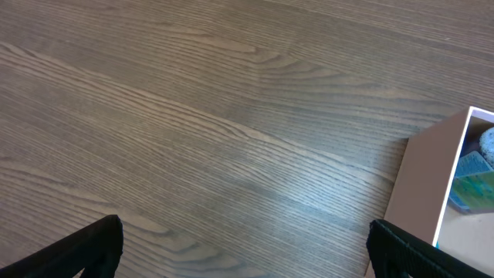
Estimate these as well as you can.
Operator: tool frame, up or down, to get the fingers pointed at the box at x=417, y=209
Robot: down
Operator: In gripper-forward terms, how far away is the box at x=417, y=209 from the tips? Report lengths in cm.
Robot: roughly 11.5 cm
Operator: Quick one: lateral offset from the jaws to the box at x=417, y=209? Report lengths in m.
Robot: 0.164 m right
